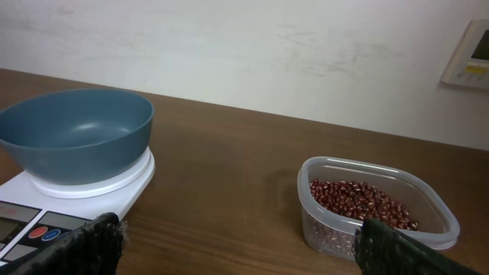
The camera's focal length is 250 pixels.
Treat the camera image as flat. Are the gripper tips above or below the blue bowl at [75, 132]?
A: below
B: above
A

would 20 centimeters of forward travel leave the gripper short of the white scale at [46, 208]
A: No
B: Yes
A

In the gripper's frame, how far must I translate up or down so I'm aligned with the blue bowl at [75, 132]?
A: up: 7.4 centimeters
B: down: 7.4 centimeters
B

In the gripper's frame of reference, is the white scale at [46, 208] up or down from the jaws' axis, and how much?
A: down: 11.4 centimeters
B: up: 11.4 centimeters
A

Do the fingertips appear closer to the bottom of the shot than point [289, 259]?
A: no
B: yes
A

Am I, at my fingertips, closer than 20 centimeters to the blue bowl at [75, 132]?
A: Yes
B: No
B

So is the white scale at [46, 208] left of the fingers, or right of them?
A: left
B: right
A

